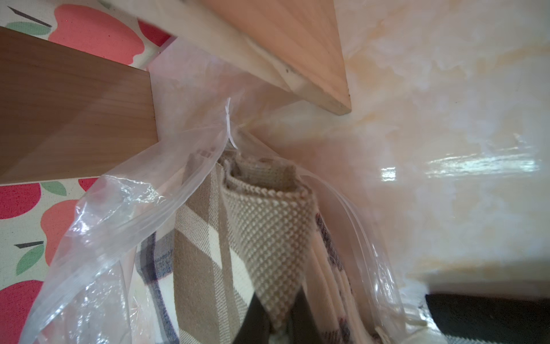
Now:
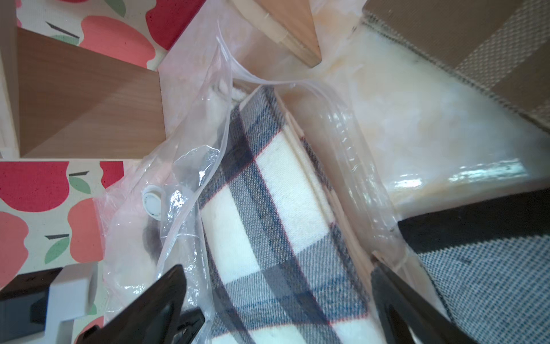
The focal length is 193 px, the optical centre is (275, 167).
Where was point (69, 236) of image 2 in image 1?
[43, 243]
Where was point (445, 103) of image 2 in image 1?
[484, 188]
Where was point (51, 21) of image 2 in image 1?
[15, 7]
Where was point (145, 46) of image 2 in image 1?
[132, 40]
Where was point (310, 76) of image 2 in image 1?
[336, 123]
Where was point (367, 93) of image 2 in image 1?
[400, 158]
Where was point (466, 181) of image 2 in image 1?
[496, 267]
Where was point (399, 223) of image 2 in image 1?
[426, 297]
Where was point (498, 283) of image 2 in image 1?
out of view
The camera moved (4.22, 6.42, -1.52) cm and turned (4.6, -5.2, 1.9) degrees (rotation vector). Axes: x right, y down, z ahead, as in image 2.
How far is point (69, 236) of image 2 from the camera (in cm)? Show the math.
Same point in image 1: (43, 243)
Lens distortion: small
With the camera's turn undone = (43, 243) rotated by (-4.6, 5.2, -1.9) degrees = (77, 260)
Parallax in y = 260 - 236 = 24 px
Pixels from centre = 260 - 167 = 93 px
Depth = (focal length * move down - pixels from centre * move ahead) / parallax = (193 * 6.42 - 93 * (-1.52)) / 24 = (1239.06 - (-141.36)) / 24 = 1380.42 / 24 = 57.5 cm
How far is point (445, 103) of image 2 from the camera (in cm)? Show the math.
Same point in image 1: (484, 188)
Lens distortion: small
With the camera's turn undone = (484, 188) rotated by (-4.6, 5.2, -1.9) degrees = (530, 199)
Parallax in y = 199 - 103 = 96 px
Pixels from centre = 199 - 167 = 32 px
Depth = (focal length * move down - pixels from centre * move ahead) / parallax = (193 * 6.42 - 32 * (-1.52)) / 96 = (1239.06 - (-48.64)) / 96 = 1287.7 / 96 = 13.4 cm
